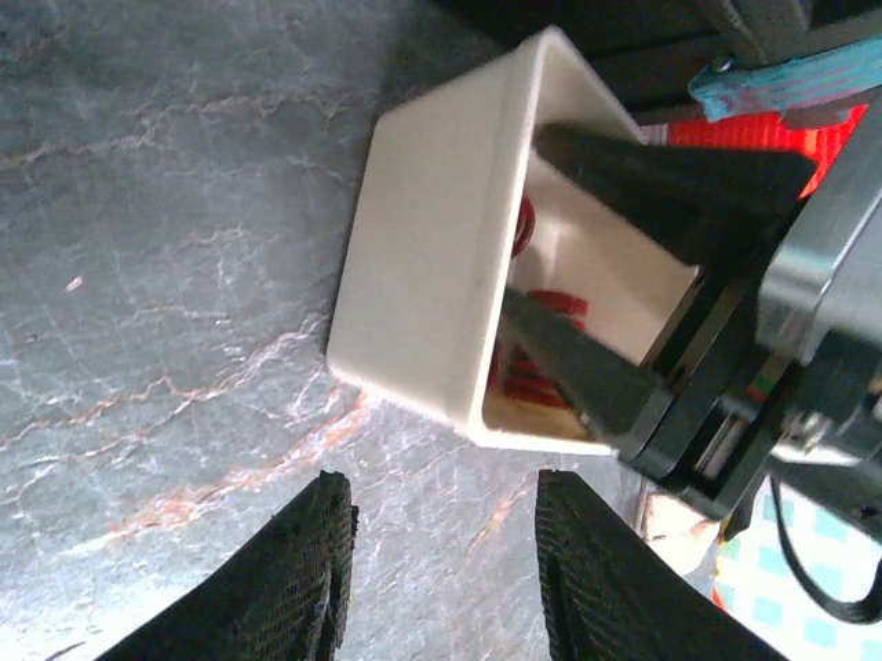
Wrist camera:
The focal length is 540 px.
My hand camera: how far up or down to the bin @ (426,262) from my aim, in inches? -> up by 1.0 in
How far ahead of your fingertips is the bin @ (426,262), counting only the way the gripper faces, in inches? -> 2.9 in
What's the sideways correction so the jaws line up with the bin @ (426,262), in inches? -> left by 0.3 in
